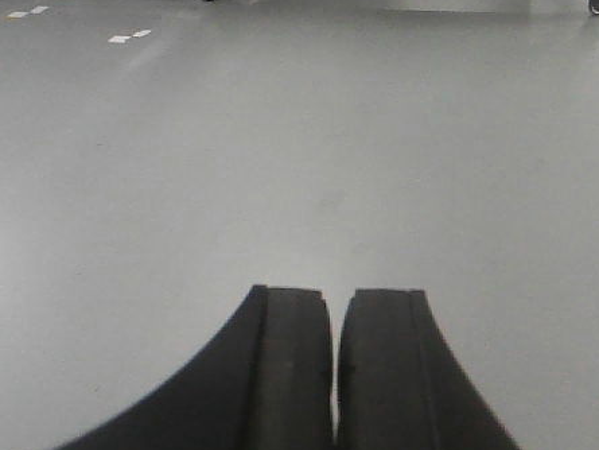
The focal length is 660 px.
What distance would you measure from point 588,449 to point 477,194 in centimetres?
62.5

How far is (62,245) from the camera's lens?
154.2 cm

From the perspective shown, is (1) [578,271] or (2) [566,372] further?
(1) [578,271]

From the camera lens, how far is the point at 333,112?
184.6 cm

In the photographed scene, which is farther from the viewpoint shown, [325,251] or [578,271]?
[325,251]

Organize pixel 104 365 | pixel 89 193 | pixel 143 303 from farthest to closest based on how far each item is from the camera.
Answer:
pixel 89 193, pixel 143 303, pixel 104 365

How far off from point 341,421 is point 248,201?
59.05 inches

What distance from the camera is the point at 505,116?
5.704ft

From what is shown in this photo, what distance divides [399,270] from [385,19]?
1206 millimetres

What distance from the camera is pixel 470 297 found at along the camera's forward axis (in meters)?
1.294

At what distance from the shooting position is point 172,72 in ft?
6.977

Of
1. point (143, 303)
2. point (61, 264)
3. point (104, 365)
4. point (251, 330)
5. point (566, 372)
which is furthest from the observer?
point (61, 264)

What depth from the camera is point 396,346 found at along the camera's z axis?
105 millimetres

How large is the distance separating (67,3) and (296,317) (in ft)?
9.394

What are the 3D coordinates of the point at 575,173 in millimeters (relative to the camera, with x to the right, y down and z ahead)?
(640, -120, 1533)

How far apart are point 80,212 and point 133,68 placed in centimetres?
73.6

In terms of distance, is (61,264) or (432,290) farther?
(61,264)

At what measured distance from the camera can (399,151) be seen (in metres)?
1.672

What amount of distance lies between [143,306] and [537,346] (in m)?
0.761

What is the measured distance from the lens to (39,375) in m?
1.277

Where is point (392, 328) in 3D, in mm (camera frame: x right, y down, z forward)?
(15, 17, 109)

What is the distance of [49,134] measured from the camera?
1915mm

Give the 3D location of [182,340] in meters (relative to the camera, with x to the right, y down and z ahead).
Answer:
(-0.223, 0.218, 1.296)
